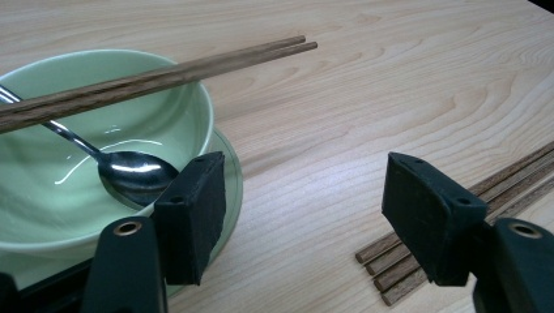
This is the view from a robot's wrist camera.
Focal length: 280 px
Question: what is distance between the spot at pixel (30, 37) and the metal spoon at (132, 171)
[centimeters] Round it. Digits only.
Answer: 24

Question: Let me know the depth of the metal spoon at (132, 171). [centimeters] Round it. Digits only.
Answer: 16

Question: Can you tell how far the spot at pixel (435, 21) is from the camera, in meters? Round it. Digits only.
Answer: 0.39

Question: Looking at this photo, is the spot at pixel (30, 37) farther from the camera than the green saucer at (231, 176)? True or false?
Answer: true

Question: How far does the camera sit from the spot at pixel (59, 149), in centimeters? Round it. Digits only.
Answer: 18

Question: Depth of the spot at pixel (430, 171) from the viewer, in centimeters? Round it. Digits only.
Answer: 8

